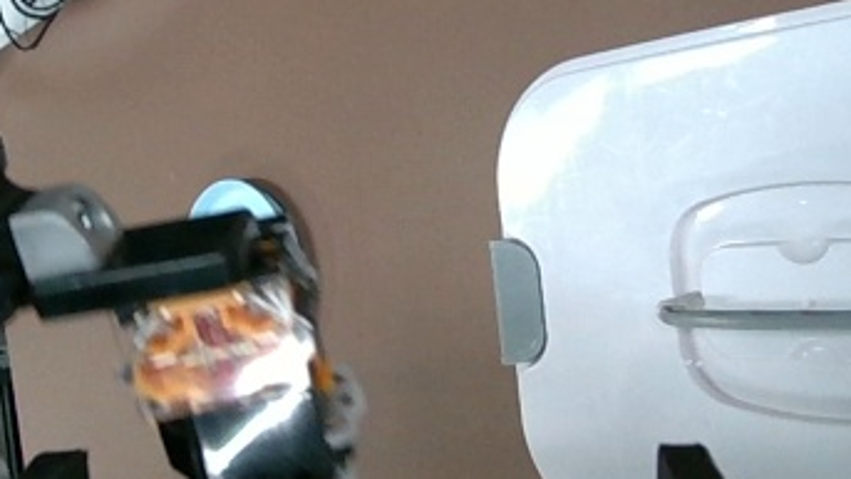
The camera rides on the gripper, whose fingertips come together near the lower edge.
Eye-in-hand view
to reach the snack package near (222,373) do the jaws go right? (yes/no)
No
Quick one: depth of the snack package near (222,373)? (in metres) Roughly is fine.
0.21 m
